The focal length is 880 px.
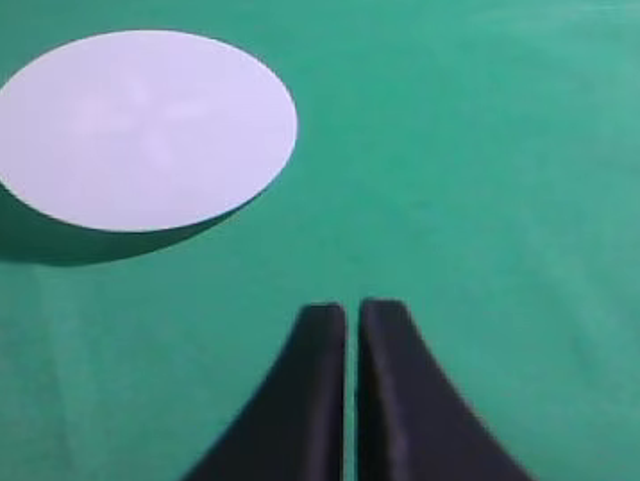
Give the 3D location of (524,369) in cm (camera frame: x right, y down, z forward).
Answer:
(6.0, 3.7, 26.4)

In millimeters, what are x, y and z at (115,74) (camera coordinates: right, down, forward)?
(-85, -69, 362)

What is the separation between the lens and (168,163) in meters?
0.33

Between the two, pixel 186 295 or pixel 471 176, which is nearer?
pixel 186 295

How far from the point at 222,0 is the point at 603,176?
20.3 cm

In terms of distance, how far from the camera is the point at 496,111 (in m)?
0.35

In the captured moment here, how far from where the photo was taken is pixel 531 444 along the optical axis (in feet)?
0.81

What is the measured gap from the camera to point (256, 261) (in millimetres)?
300

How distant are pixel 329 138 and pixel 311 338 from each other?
0.793 ft

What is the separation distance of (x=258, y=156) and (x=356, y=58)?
0.253ft

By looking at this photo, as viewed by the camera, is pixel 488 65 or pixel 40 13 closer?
pixel 488 65

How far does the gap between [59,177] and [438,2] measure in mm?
193

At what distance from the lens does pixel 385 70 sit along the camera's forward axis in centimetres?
37.0

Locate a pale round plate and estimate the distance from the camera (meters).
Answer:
[140, 131], 0.341 meters

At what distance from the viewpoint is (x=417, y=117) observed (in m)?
0.35

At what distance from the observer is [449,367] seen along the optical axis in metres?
0.27

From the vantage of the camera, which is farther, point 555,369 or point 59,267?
point 59,267

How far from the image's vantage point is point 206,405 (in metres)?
0.26
